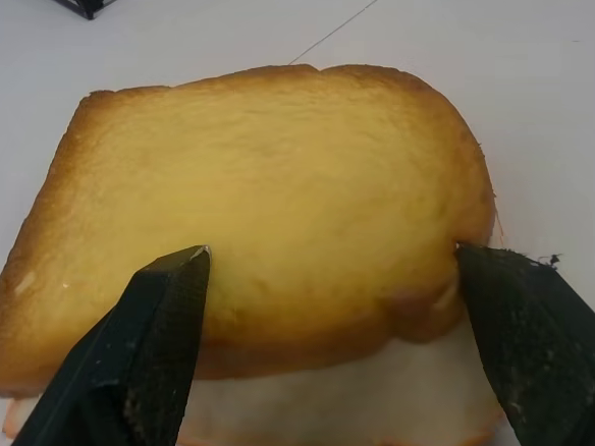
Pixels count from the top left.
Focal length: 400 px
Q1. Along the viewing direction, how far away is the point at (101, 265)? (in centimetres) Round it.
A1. 11

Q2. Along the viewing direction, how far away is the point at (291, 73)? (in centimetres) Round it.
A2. 14

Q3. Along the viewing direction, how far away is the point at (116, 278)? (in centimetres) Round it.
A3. 10

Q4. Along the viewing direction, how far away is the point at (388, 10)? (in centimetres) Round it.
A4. 21

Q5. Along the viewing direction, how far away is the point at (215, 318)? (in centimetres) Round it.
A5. 10

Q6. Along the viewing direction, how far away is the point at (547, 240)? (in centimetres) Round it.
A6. 12

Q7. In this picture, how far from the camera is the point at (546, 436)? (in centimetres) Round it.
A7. 7

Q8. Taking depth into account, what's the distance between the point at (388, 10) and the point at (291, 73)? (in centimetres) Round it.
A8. 10

